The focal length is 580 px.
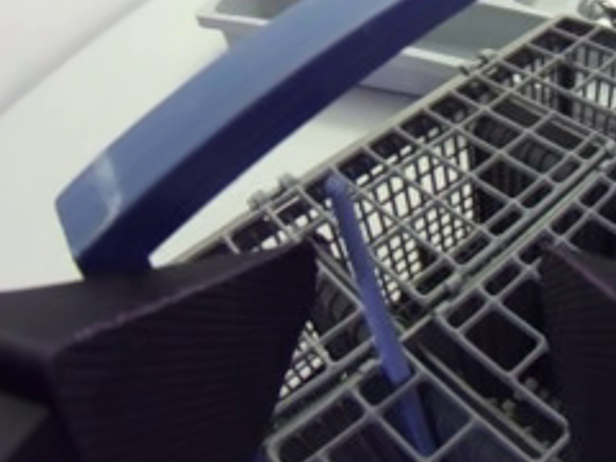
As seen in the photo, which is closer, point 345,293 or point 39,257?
point 345,293

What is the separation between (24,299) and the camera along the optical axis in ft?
0.211

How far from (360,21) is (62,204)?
0.171 ft

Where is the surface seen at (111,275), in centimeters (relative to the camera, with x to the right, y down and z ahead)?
(-2.7, 0.7, 7.8)

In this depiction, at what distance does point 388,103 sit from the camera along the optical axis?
16.17 inches

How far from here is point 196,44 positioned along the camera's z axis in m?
0.541

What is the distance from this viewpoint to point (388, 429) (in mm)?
140

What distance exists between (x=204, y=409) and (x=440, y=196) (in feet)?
0.417

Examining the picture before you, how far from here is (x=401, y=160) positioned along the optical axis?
0.656 ft

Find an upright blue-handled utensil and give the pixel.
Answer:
[368,304]

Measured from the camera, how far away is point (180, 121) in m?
0.081

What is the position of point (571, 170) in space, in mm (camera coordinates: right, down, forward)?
(86, -18, 176)

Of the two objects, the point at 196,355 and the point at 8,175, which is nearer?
the point at 196,355

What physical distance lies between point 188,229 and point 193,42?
0.817 feet

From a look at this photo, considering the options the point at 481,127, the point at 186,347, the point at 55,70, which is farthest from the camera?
the point at 55,70

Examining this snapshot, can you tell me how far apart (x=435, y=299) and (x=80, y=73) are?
51.8 centimetres

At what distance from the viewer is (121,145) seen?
3.30 inches

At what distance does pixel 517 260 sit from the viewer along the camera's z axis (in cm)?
16.3
